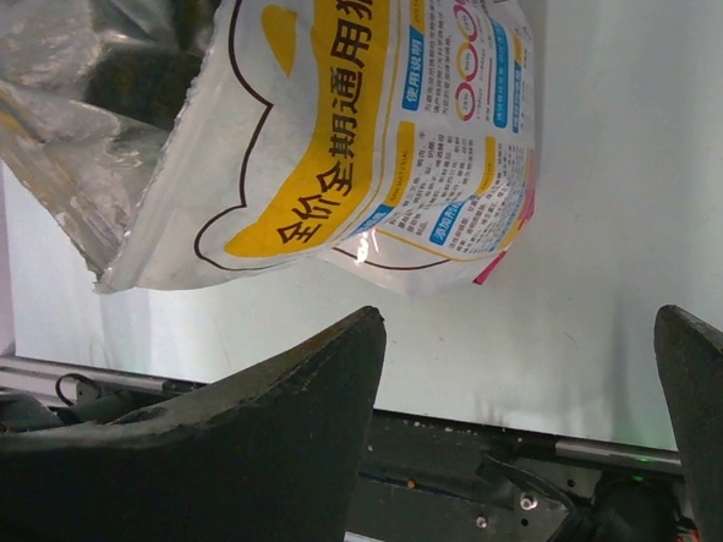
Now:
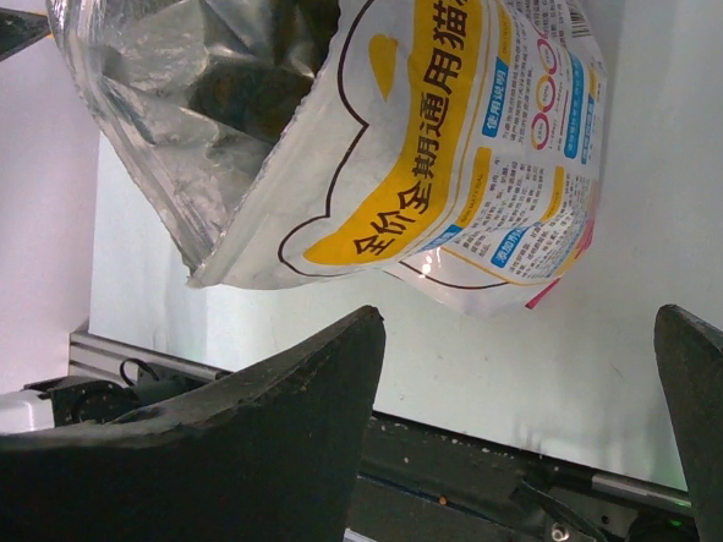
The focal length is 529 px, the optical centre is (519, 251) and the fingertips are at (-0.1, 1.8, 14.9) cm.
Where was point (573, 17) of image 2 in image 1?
out of view
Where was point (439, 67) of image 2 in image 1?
[347, 39]
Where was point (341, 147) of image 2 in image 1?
[246, 130]
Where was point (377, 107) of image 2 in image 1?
[280, 84]
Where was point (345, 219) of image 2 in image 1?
[264, 207]
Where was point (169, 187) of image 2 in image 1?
[65, 189]
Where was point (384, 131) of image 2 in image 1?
[292, 110]
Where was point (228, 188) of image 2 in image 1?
[134, 184]
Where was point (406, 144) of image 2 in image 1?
[319, 124]
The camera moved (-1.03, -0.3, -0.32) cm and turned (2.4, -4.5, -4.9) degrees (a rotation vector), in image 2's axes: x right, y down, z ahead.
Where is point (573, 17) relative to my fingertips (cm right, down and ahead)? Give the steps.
Match in image 1: out of view, so can't triangulate
Estimated depth ≈ 31.6 cm
Right of the camera = (x - centre x) · depth / focal length = (573 - 519) · 31.6 / 529 = 3.2 cm
Down from the camera = (y - centre y) · depth / focal length = (17 - 251) · 31.6 / 529 = -14.0 cm
Offset = (right, down, depth) - fingertips = (3.2, -14.0, 31.6) - (-0.1, 1.8, 14.9) = (3.3, -15.8, 16.7) cm
Would closing now pinch that exact spot? no
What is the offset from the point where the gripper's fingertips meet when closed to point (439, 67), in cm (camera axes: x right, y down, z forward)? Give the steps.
Match in image 1: (347, 39)
Lens distortion: small
With the camera's turn undone = (347, 39) rotated by (-2.4, 4.5, 4.9) degrees = (411, 57)
Parallax in x = 411 - 439 = -28 px
Pixels from centre = 411 - 519 = -108 px
Depth = (focal length · move right - pixels from centre · move ahead) / parallax = (529 · (-1.03) - (-108) · (-0.32)) / (-28) = (-544.87 - 34.56) / (-28) = -579.43 / (-28) = 20.7 cm
Right of the camera = (x - centre x) · depth / focal length = (439 - 519) · 20.7 / 529 = -3.1 cm
Down from the camera = (y - centre y) · depth / focal length = (67 - 251) · 20.7 / 529 = -7.2 cm
Offset = (right, down, depth) - fingertips = (-3.1, -7.2, 20.7) - (-0.1, 1.8, 14.9) = (-3.0, -9.0, 5.8) cm
Would closing now pinch that exact spot? no
